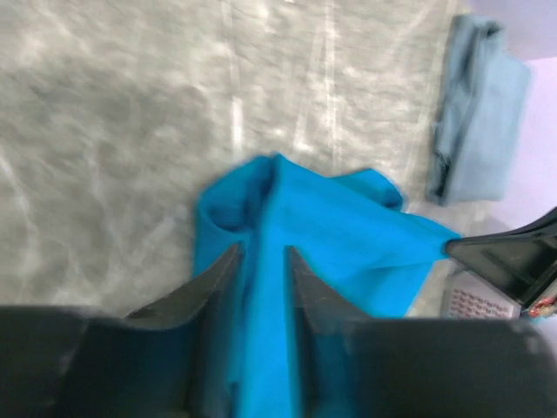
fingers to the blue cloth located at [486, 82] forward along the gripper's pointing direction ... 12.2 inches
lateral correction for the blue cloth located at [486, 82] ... Right
